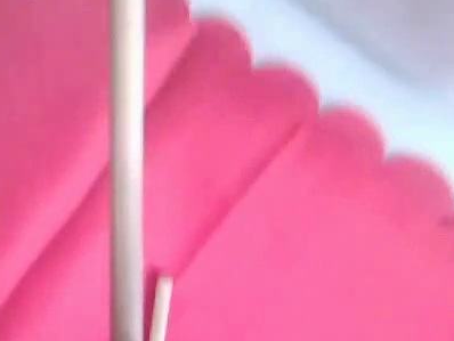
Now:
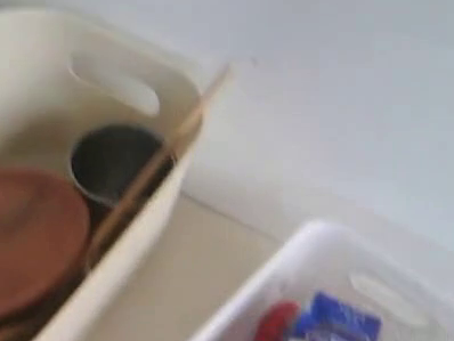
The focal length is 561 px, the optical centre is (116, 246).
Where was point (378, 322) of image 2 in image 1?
out of view
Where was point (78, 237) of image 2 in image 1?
out of view
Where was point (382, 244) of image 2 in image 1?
out of view
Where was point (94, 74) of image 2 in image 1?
out of view
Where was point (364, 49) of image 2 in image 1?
out of view
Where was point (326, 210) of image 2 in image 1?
out of view
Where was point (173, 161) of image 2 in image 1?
out of view
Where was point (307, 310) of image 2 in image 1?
out of view
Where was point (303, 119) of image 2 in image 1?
out of view
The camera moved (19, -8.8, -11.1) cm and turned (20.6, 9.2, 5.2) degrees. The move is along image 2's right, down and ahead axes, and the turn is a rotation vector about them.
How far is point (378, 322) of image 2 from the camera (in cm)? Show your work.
In image 1: out of view, so can't triangulate
Estimated depth ≈ 34.6 cm
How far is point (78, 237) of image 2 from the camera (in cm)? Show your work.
In image 1: out of view, so can't triangulate
Estimated depth ≈ 35.7 cm
